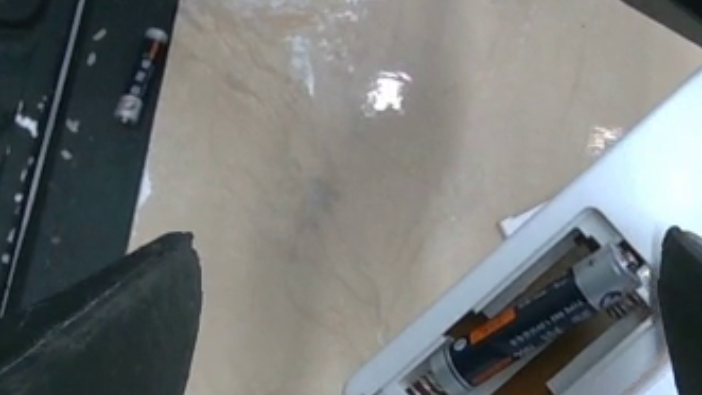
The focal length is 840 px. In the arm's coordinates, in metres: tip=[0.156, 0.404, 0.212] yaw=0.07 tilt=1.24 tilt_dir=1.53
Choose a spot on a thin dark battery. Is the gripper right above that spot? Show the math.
Thin dark battery: at (130, 109)
Where the gripper would land: (283, 358)
Offset right in the picture ≈ -0.068 m
Offset up in the picture ≈ 0.099 m
Picture right, in the arm's axes = (cos(yaw), sin(yaw)) = (cos(0.07), sin(0.07)) = (0.998, 0.070)
Picture up, in the arm's axes = (-sin(yaw), cos(yaw)) = (-0.070, 0.998)
Move = offset right × picture right + offset up × picture up = -0.068 × (0.998, 0.070) + 0.099 × (-0.070, 0.998) = (-0.075, 0.094) m
New position = tip + move = (0.156, 0.404) + (-0.075, 0.094) = (0.081, 0.498) m
Distance to move = √((-0.075)² + 0.094²) = 0.120 m
Lined up (within 0.02 m)? 0.120 ≥ 0.02, so no
